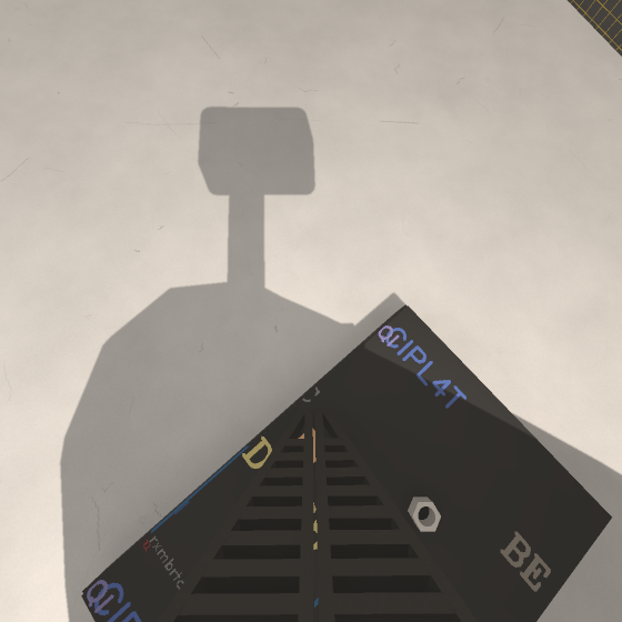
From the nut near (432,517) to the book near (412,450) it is 0.9 inches.
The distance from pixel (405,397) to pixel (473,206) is 4.9 inches.
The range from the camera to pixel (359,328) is 5.6 inches.
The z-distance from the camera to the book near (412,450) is 4.5 inches.
